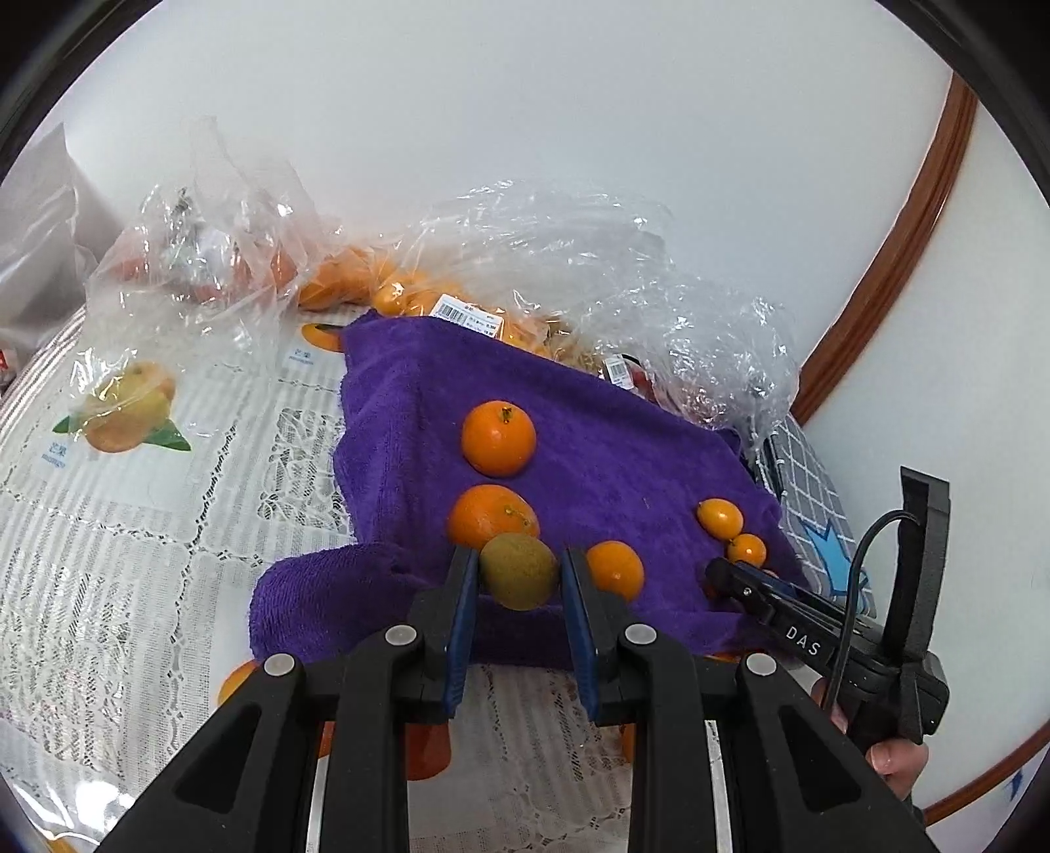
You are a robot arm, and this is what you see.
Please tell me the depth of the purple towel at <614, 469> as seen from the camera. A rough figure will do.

Roughly 30 centimetres.

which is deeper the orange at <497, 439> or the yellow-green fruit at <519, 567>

The orange is deeper.

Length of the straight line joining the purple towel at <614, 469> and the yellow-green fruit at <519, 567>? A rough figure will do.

I'd say 20 centimetres.

